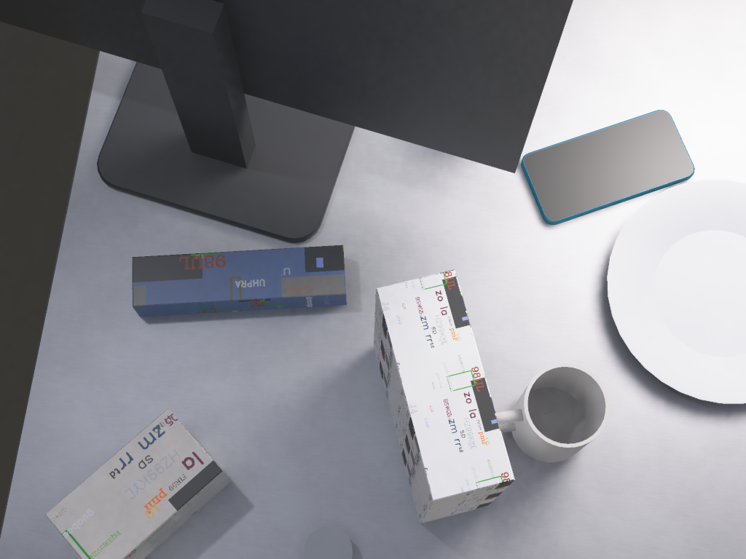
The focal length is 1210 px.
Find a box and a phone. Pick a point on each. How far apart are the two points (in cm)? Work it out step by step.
Box: at (438, 397), depth ≈ 88.6 cm
Phone: at (607, 167), depth ≈ 114.0 cm
Difference in the image plane ≈ 25.8 cm
Depth difference = 114.0 - 88.6 = 25.4 cm
Total distance = sqrt(difference in the image plane^2 + depth difference^2) = sqrt(25.8^2 + 25.4^2) = 36.2 cm
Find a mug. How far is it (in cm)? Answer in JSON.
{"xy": [557, 413], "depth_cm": 108.0}
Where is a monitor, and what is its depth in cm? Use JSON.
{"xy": [311, 65], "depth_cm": 93.9}
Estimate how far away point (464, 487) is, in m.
0.868
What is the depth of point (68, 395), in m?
1.085
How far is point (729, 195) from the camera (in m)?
1.127
